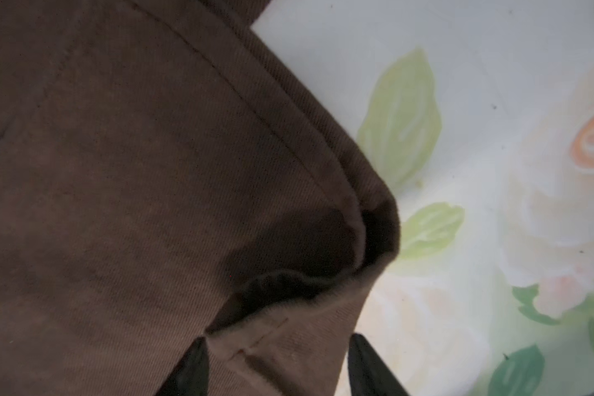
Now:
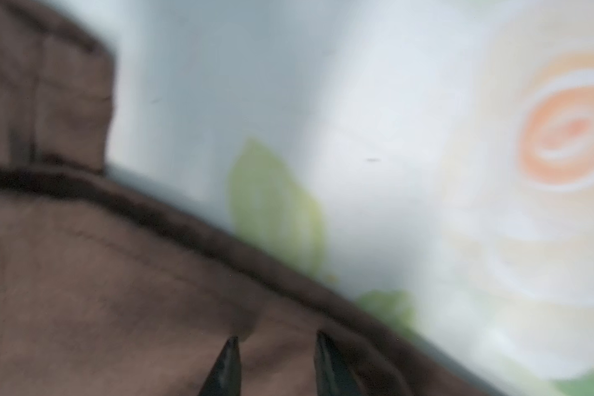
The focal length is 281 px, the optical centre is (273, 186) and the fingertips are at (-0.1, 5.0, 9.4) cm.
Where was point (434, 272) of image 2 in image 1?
[486, 200]
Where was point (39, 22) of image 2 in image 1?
out of view
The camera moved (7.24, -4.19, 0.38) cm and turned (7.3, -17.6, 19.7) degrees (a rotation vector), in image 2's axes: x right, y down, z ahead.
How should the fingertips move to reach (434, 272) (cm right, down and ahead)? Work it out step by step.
In image 1: (486, 200)
Lens distortion: small
With the camera's turn undone = (486, 200) rotated by (-7.3, 17.6, -19.7) degrees = (663, 129)
Disparity in x = 663 - 434 = 229 px
Pixels from centre = 663 - 273 = 390 px
Depth = (focal length × move right - pixels from centre × move ahead) / disparity = (281 × 7.24 - 390 × 0.38) / 229 = (2034.44 - 148.2) / 229 = 1886.24 / 229 = 8.2 cm
Right of the camera ≈ 4.7 cm
Down from the camera ≈ 2.3 cm
Offset = (right, down, depth) - fingertips = (4.7, 2.3, 8.2) - (-0.1, 5.0, 9.4) = (4.8, -2.7, -1.2) cm
Between the fingers? no
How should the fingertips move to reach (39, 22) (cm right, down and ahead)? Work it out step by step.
In image 1: out of view, so can't triangulate
Depth by eye ≈ 9.3 cm
Right of the camera ≈ -7.7 cm
Down from the camera ≈ -5.1 cm
Offset = (right, down, depth) - fingertips = (-7.7, -5.1, 9.3) - (-0.1, 5.0, 9.4) = (-7.6, -10.1, -0.1) cm
Between the fingers? no
